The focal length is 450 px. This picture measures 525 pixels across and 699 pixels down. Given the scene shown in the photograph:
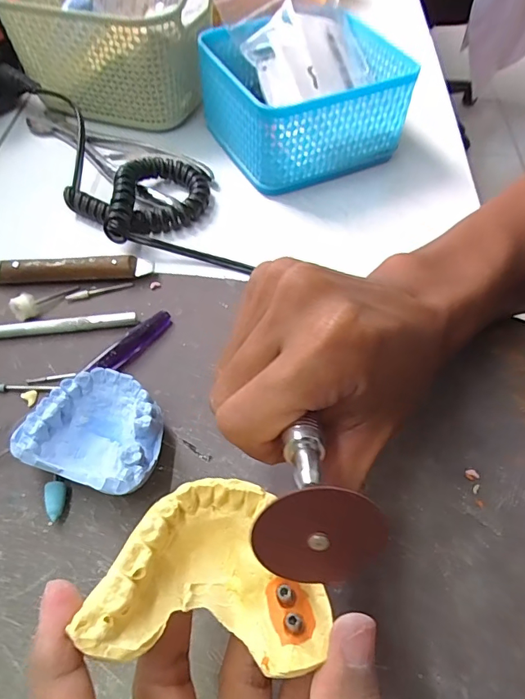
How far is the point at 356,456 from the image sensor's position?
161mm

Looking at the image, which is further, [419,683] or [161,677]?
[419,683]

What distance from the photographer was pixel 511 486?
0.733 ft

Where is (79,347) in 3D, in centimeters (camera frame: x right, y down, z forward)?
(-11.2, 0.1, 26.8)

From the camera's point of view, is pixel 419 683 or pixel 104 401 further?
pixel 104 401

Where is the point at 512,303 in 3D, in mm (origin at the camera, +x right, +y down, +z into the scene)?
(139, -23, 266)

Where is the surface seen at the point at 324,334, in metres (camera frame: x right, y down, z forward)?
(0.019, -0.004, 0.142)

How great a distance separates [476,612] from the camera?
18.7 cm

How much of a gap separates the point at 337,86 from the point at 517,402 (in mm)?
260

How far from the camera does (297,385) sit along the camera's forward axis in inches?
5.62

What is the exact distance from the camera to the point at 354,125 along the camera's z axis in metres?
0.356

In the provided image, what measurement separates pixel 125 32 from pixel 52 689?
402mm

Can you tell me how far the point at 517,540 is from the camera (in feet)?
0.679

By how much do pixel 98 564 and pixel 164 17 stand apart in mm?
368

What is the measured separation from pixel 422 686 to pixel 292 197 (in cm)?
32.4

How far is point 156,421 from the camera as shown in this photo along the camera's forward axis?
21.4 cm

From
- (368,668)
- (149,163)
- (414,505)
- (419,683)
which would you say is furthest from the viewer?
(149,163)

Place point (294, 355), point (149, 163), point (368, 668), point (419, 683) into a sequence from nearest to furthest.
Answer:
1. point (368, 668)
2. point (294, 355)
3. point (419, 683)
4. point (149, 163)

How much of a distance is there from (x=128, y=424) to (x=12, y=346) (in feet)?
0.339

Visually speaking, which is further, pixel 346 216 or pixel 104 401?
pixel 346 216

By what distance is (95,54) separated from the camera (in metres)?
0.372

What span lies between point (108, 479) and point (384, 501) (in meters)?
0.133

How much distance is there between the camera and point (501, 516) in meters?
0.214
